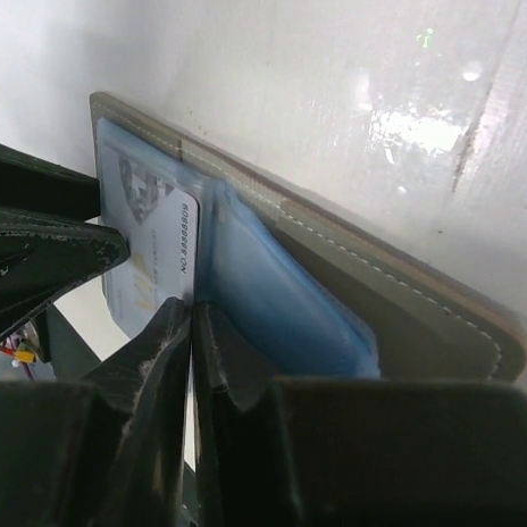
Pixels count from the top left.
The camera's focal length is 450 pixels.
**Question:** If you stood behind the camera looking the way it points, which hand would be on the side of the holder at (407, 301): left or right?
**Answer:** right

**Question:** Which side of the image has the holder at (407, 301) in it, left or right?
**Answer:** right

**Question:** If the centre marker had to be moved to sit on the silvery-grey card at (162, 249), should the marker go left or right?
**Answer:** left

